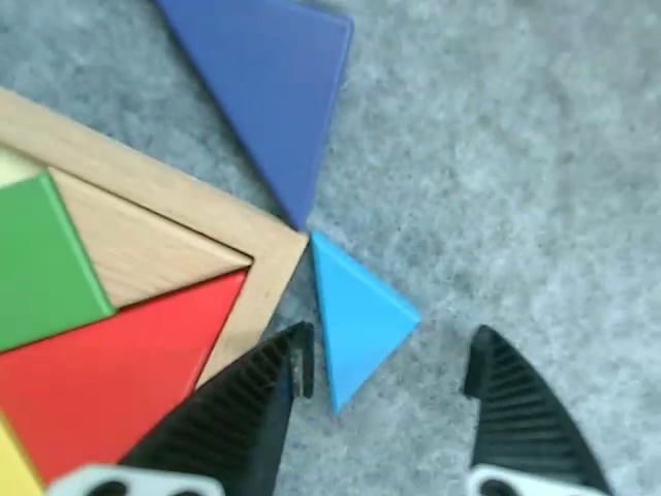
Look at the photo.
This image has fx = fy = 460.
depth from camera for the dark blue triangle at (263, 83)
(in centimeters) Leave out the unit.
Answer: 10.0
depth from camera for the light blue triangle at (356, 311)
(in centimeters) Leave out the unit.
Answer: 11.4
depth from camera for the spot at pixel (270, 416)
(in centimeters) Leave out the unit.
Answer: 9.3
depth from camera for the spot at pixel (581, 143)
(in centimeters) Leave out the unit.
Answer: 11.6
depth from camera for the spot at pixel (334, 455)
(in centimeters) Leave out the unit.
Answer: 13.1
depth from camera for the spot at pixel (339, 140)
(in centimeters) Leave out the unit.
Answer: 11.3
